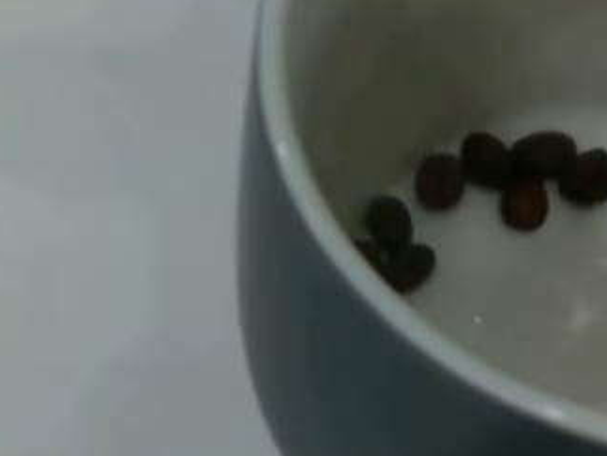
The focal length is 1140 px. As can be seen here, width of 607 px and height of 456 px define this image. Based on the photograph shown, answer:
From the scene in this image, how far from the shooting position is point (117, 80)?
7.59 inches

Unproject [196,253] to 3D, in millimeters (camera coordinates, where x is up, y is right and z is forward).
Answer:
(-4, -17, 179)

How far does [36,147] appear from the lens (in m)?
0.187

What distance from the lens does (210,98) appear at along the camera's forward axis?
19.0cm

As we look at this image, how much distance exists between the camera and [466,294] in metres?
0.181

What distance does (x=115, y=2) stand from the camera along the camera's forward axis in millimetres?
200

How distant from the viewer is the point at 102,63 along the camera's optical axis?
19.5 centimetres

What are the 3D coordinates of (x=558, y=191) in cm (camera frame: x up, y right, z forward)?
(0.6, 4.0, 18.7)

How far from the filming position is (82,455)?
0.167 meters

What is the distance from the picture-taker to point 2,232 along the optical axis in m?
0.182

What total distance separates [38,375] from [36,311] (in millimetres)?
10

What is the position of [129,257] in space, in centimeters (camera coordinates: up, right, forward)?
(-0.5, -2.7, 17.9)

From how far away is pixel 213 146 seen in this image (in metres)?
0.186

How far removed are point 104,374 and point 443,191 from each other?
61 mm

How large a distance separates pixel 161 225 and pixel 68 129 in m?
0.024
